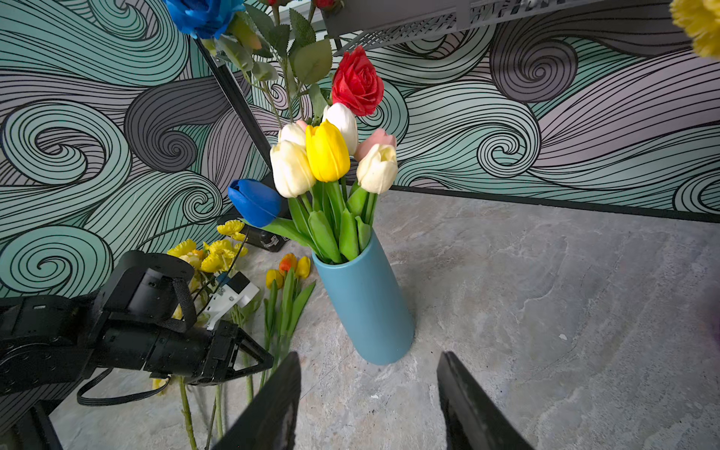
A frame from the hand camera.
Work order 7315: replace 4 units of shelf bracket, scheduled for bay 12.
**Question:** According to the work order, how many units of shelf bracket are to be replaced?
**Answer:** 4 units

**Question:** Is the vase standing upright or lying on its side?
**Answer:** Standing upright

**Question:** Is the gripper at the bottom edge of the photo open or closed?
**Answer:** Open

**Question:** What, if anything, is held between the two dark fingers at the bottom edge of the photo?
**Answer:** Nothing is held between the two dark fingers.

